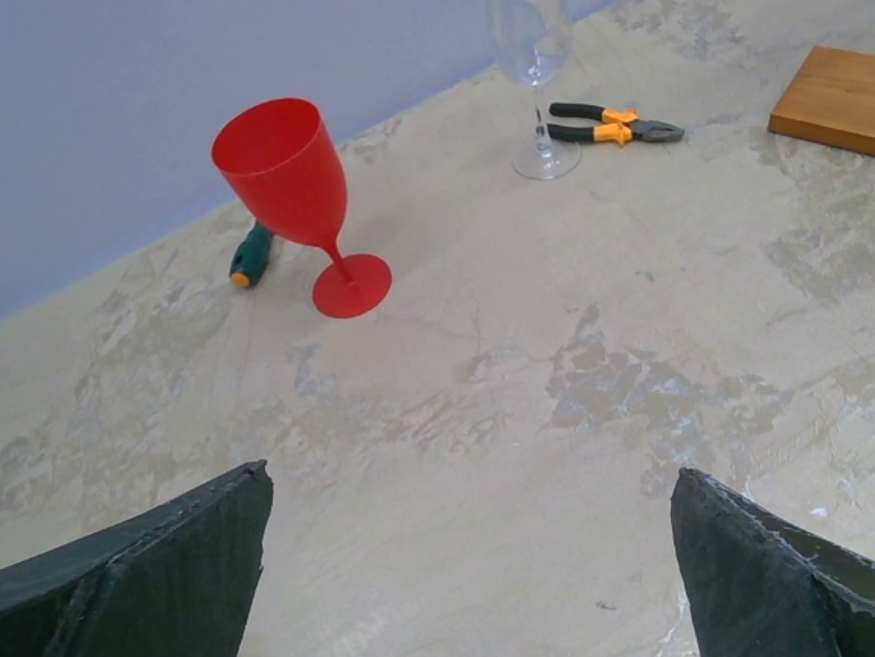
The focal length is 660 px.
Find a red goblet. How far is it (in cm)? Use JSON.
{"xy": [288, 194], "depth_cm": 45.7}
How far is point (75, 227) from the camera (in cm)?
64.3
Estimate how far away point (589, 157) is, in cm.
64.2
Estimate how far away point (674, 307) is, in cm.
52.6
